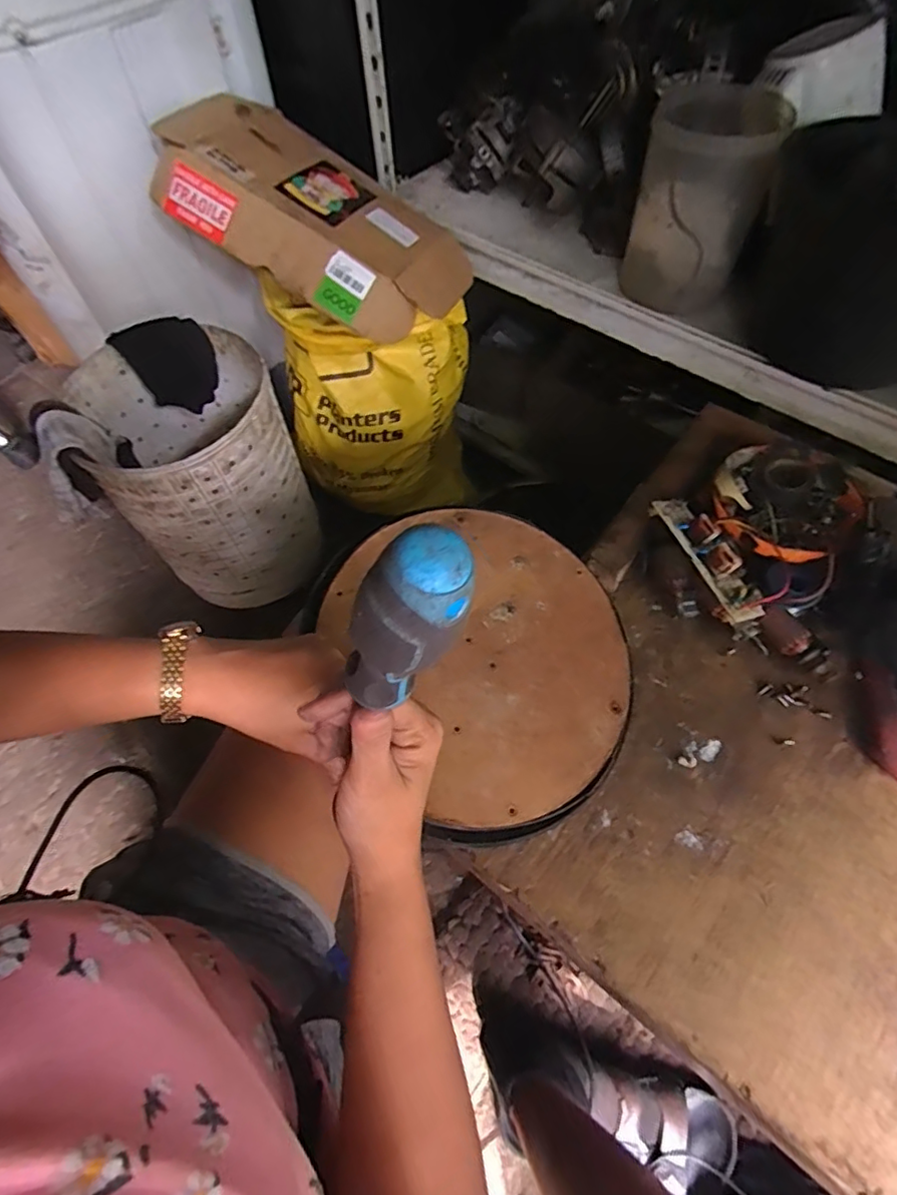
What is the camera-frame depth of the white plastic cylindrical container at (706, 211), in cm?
65.2
